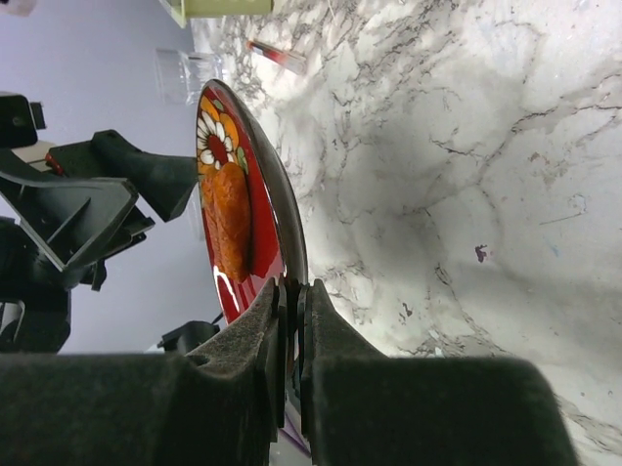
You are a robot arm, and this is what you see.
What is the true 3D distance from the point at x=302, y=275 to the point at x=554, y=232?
10.1 cm.

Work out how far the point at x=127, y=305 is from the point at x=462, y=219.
75.7 cm.

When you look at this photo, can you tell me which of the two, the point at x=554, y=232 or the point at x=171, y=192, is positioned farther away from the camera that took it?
The point at x=171, y=192.

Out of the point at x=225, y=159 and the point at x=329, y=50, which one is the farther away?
The point at x=329, y=50.

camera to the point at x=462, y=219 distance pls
19.3 cm.

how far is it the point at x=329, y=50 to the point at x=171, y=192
16.8 cm.

